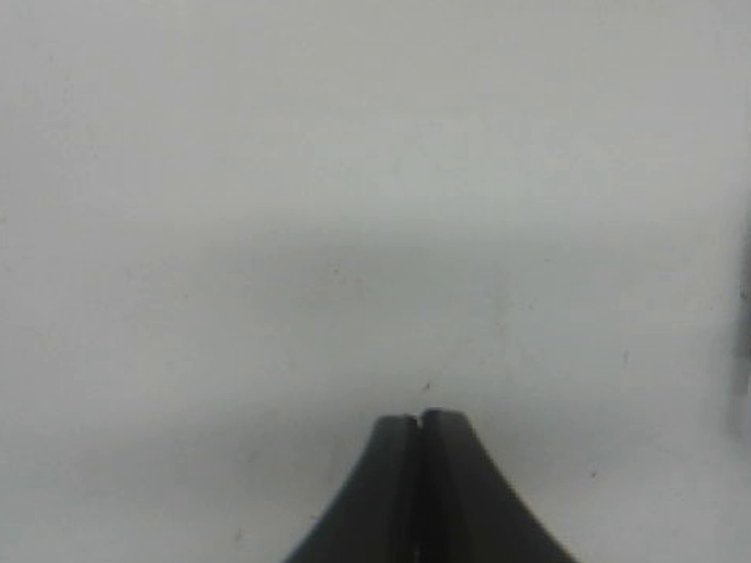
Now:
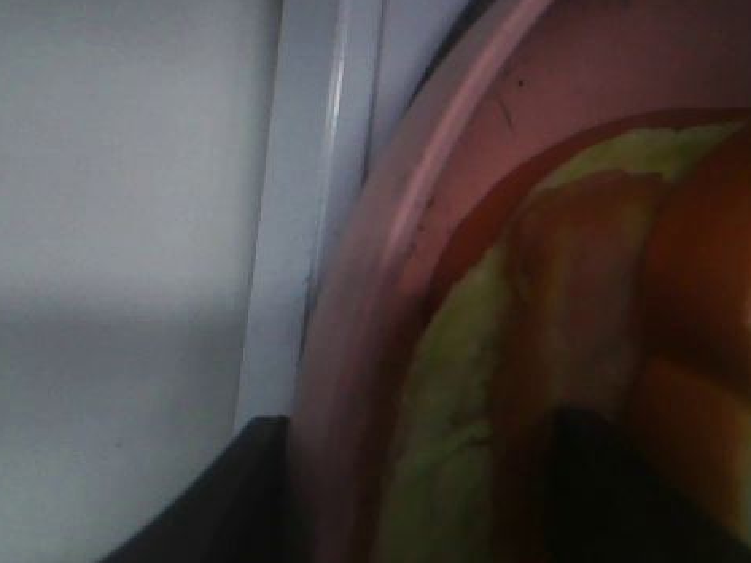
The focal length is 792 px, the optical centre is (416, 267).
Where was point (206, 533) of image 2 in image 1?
on the gripper
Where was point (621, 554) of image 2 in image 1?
on the gripper
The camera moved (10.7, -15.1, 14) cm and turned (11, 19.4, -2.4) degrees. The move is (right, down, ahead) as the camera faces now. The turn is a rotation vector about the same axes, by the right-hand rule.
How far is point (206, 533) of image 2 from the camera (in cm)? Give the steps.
In image 1: it moves with the camera, so can't triangulate
Depth ≈ 8.3 cm
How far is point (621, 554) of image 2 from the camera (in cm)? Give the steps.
In image 1: it moves with the camera, so can't triangulate
Depth ≈ 8.7 cm
